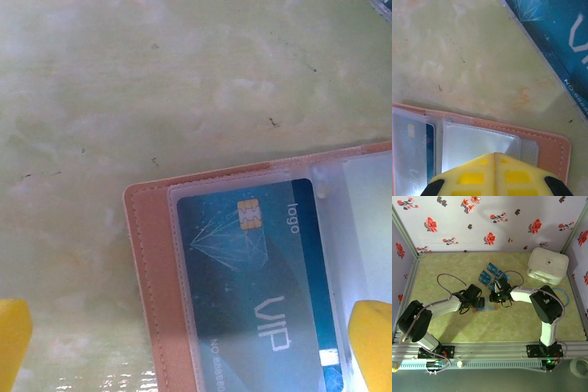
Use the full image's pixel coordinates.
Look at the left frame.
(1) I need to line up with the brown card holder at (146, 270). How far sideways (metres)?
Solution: left 0.017 m
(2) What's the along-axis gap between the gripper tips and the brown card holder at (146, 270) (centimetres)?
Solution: around 2.9 cm
